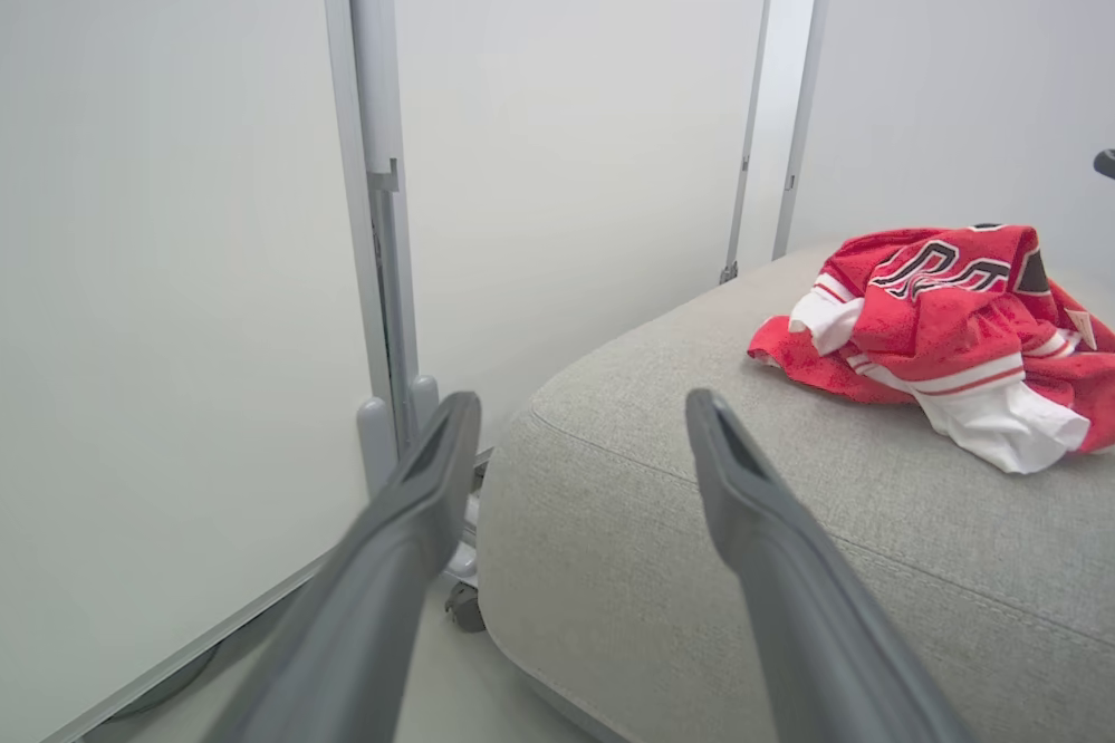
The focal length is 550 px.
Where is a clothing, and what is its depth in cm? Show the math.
Pixel: (957, 328)
Edge pixels: (937, 431), (1025, 226)
Size in the image = √((1025 - 937)² + (431 - 226)²) = 223 px
True size ≈ 13.8 cm
Distance = focal length · true size / size in the image = 550 · 13.8 / 223 = 34.0 cm
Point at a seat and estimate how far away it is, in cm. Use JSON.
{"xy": [630, 578], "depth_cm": 35.9}
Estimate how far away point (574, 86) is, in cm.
80.3
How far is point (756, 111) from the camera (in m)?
1.346
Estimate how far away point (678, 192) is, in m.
1.185
